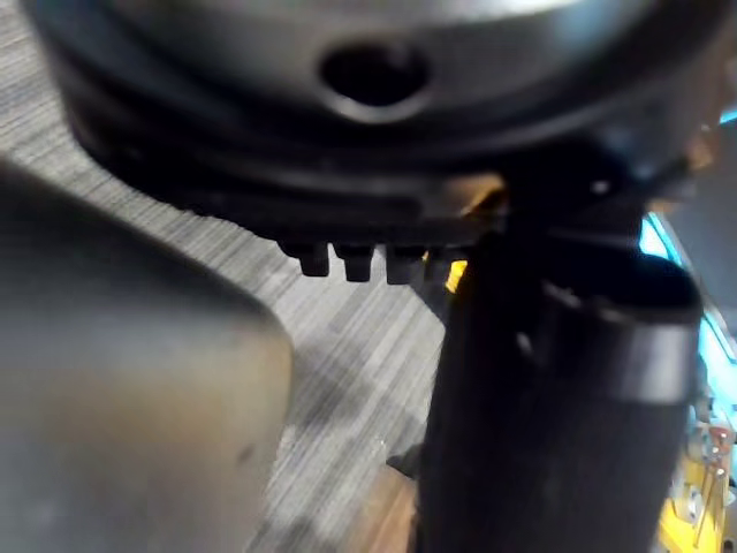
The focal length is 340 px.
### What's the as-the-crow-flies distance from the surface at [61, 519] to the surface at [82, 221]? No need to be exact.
3 inches.

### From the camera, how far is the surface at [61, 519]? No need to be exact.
3 inches.

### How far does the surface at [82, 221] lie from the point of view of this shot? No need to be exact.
4 inches.

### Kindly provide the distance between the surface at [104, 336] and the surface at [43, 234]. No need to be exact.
1 inch.

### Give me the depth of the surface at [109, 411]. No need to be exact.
4 inches.

